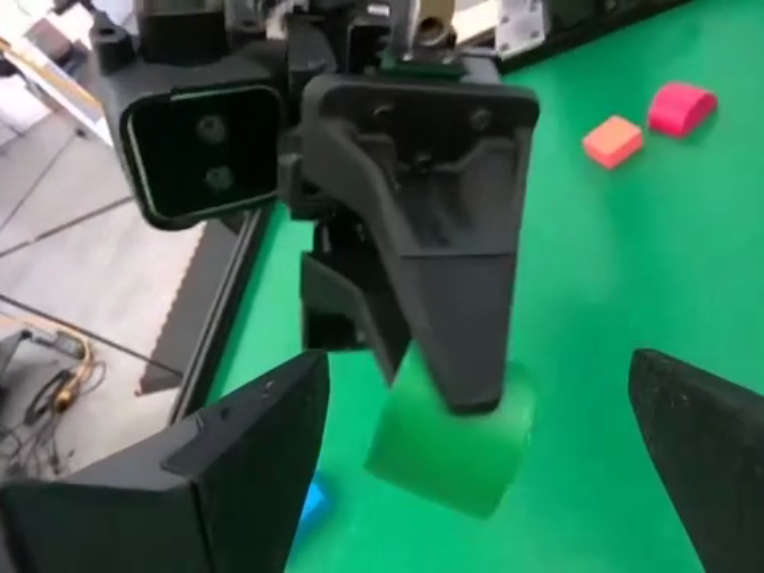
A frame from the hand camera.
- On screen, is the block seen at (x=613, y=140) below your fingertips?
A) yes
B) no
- B) no
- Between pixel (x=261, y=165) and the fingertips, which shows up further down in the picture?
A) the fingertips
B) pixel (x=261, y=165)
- A) the fingertips
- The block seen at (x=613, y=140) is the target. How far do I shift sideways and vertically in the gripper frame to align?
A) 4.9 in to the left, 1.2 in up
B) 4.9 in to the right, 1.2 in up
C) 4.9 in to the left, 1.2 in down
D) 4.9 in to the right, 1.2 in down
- B) 4.9 in to the right, 1.2 in up
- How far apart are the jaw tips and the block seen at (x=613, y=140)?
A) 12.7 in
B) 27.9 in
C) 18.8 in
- A) 12.7 in
